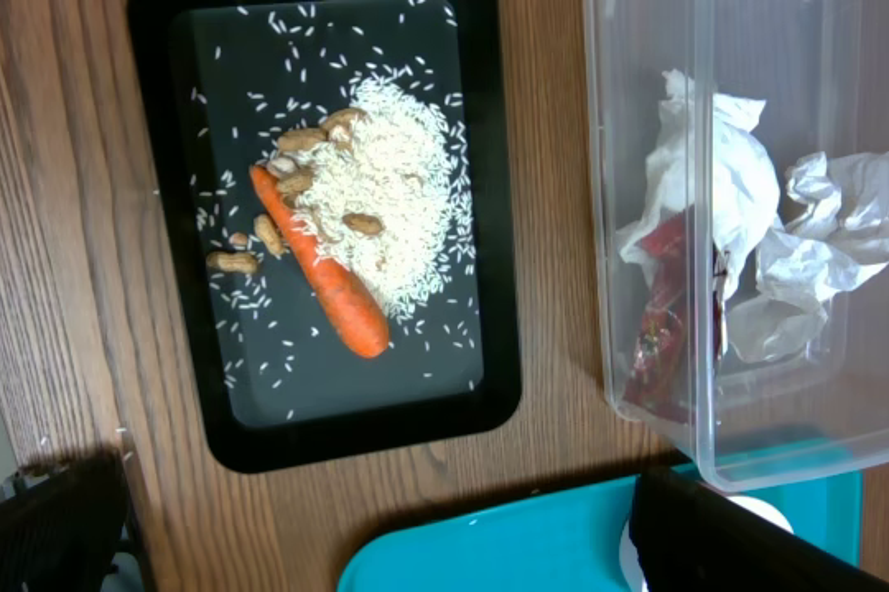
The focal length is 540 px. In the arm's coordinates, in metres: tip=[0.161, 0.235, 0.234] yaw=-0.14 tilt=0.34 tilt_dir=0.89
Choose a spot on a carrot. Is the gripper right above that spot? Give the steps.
Carrot: at (354, 314)
Going straight down, the gripper lands at: (308, 289)
Offset right in the image ≈ 0.026 m
Offset up in the image ≈ -0.012 m
Image right, in the arm's axes = (cos(yaw), sin(yaw)) = (cos(-0.14), sin(-0.14)) = (0.990, -0.140)
Image up, in the arm's axes = (-sin(yaw), cos(yaw)) = (0.140, 0.990)
Move = offset right × image right + offset up × image up = 0.026 × (0.990, -0.140) + (-0.012) × (0.140, 0.990) = (0.024, -0.016) m
Goal = tip + move = (0.161, 0.235) + (0.024, -0.016) = (0.185, 0.219) m
Distance to move = √(0.024² + (-0.016)²) = 0.029 m
Lined up (within 0.02 m)? 0.029 ≥ 0.02, so no
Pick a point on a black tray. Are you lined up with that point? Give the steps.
Black tray: at (351, 405)
Going straight down, the gripper lands at: (308, 289)
Offset right in the image ≈ 0.028 m
Offset up in the image ≈ -0.077 m
Image right, in the arm's axes = (cos(yaw), sin(yaw)) = (cos(-0.14), sin(-0.14)) = (0.990, -0.140)
Image up, in the arm's axes = (-sin(yaw), cos(yaw)) = (0.140, 0.990)
Move = offset right × image right + offset up × image up = 0.028 × (0.990, -0.140) + (-0.077) × (0.140, 0.990) = (0.017, -0.080) m
Goal = tip + move = (0.161, 0.235) + (0.017, -0.080) = (0.178, 0.155) m
Distance to move = √(0.017² + (-0.080)²) = 0.082 m
Lined up (within 0.02 m)? 0.082 ≥ 0.02, so no
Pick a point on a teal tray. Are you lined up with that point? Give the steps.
Teal tray: at (537, 543)
Going straight down, the gripper lands at: (308, 289)
Offset right in the image ≈ 0.165 m
Offset up in the image ≈ -0.191 m
Image right, in the arm's axes = (cos(yaw), sin(yaw)) = (cos(-0.14), sin(-0.14)) = (0.990, -0.140)
Image up, in the arm's axes = (-sin(yaw), cos(yaw)) = (0.140, 0.990)
Move = offset right × image right + offset up × image up = 0.165 × (0.990, -0.140) + (-0.191) × (0.140, 0.990) = (0.137, -0.212) m
Goal = tip + move = (0.161, 0.235) + (0.137, -0.212) = (0.298, 0.023) m
Distance to move = √(0.137² + (-0.212)²) = 0.252 m
Lined up (within 0.02 m)? 0.252 ≥ 0.02, so no
